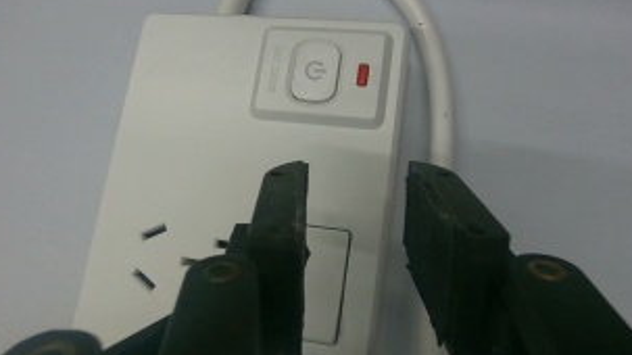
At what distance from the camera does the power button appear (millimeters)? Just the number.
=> 130
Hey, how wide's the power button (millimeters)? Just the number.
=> 13
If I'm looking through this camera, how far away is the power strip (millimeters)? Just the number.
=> 131
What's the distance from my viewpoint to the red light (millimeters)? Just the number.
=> 127
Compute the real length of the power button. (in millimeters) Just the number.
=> 18
